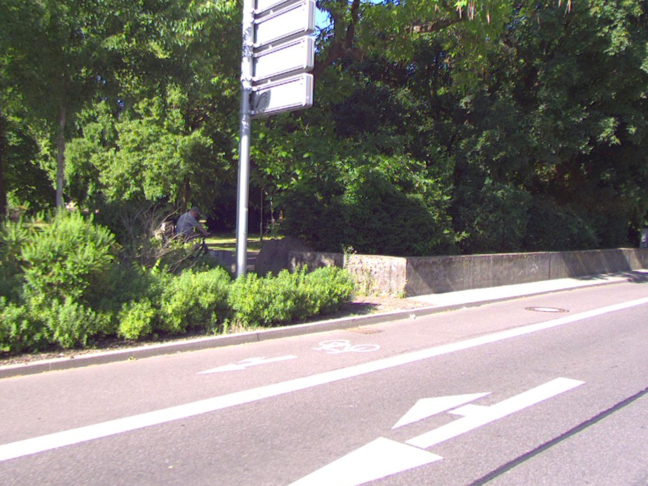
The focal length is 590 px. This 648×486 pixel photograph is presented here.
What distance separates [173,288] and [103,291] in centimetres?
90

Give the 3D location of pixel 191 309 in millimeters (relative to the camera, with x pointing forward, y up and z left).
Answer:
(7945, -870, 1814)

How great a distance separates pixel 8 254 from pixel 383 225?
906cm

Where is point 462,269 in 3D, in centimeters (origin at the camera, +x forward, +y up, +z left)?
(1417, -57, -305)

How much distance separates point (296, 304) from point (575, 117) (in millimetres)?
13937

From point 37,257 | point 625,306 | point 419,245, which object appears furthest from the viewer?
point 419,245

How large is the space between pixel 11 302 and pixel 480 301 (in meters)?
9.40

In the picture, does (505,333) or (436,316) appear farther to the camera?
(436,316)

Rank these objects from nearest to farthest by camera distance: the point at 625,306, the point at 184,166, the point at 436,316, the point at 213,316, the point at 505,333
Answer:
the point at 213,316, the point at 505,333, the point at 436,316, the point at 625,306, the point at 184,166

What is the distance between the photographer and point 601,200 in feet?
84.2

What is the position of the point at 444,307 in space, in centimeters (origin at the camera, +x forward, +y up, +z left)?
(1180, -116, -221)

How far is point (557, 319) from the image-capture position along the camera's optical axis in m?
10.8

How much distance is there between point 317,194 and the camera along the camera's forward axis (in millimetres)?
14680

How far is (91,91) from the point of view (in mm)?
9491

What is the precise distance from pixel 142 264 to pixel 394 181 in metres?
7.34

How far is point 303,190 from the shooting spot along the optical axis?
1462 centimetres

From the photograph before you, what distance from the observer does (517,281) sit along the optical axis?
53.4 ft

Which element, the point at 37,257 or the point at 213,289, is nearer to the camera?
the point at 37,257

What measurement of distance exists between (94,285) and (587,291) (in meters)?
12.4

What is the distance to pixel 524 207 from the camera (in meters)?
19.5

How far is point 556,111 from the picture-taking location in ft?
65.1

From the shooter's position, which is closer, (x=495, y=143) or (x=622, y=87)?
(x=495, y=143)

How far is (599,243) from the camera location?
23.8 meters
